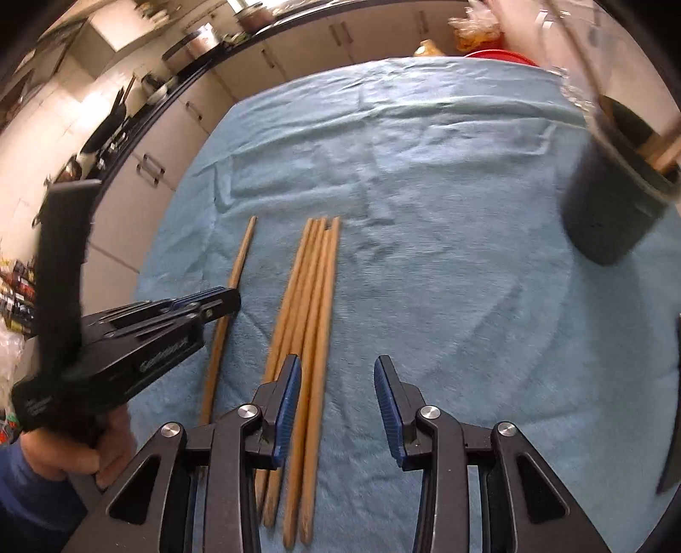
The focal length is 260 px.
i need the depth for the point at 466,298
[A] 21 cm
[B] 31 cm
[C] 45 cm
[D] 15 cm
D
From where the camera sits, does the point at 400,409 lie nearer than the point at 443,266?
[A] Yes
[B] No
A
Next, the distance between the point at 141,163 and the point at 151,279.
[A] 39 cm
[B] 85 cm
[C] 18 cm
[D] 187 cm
B
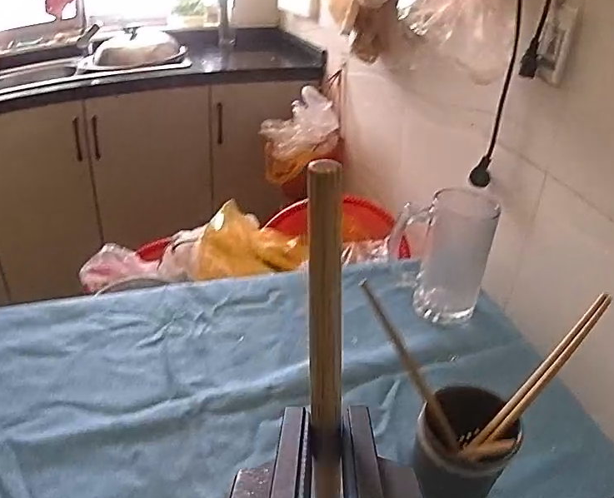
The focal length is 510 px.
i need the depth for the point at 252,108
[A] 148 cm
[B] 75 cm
A
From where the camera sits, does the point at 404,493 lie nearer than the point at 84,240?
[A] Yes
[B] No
A
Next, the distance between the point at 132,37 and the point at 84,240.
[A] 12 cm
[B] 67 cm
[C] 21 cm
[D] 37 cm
B
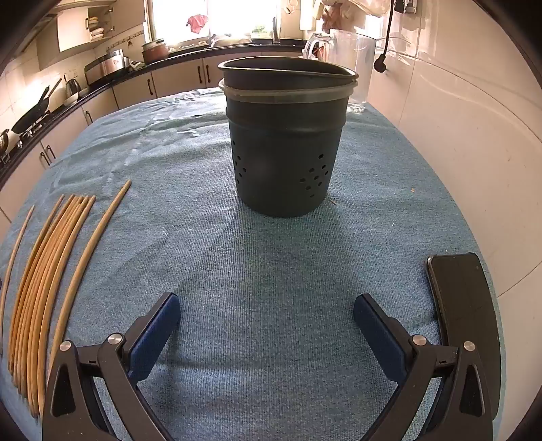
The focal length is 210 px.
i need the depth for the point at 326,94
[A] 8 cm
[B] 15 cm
A
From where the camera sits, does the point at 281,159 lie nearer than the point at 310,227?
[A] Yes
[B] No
A
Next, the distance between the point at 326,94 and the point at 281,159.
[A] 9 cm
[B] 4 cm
B
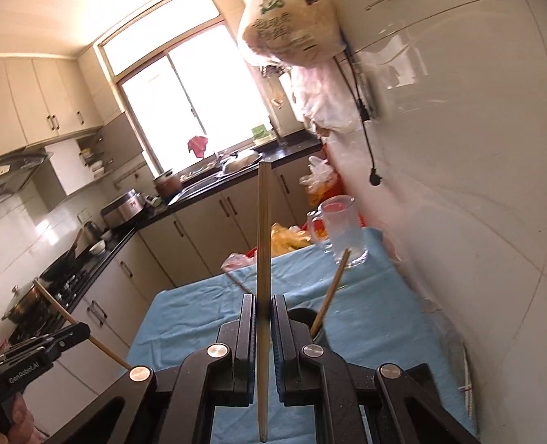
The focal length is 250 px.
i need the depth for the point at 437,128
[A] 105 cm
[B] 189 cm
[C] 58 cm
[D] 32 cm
D
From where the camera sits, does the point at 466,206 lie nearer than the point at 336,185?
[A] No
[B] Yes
B
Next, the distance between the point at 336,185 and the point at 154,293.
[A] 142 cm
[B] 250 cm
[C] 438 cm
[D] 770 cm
A
